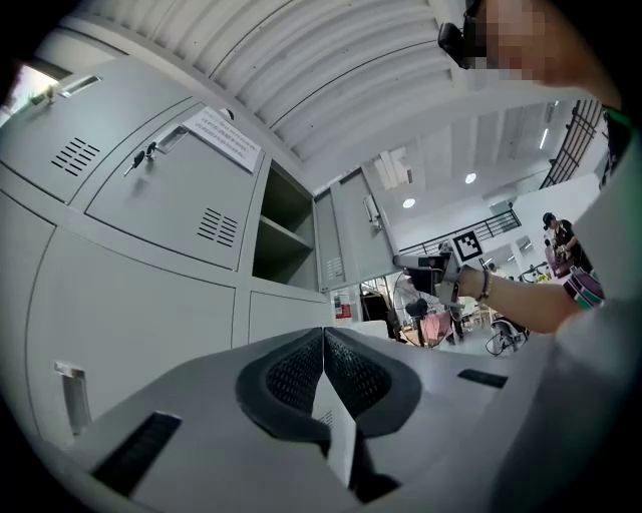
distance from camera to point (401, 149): 136.9 inches
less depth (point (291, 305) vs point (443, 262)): point (443, 262)
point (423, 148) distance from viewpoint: 131.0 inches
